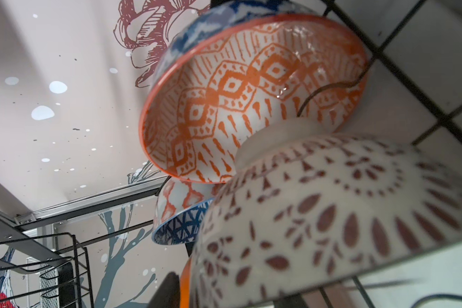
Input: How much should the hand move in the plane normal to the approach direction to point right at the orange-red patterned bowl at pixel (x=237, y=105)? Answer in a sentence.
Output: To center the orange-red patterned bowl at pixel (x=237, y=105) on the tool axis, the gripper moves 10 mm to the right and 36 mm up.
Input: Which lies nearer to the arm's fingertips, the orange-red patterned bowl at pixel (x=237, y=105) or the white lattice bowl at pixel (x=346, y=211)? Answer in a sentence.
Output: Comparing distances from the fingertips to the orange-red patterned bowl at pixel (x=237, y=105) and to the white lattice bowl at pixel (x=346, y=211), the shorter one belongs to the white lattice bowl.
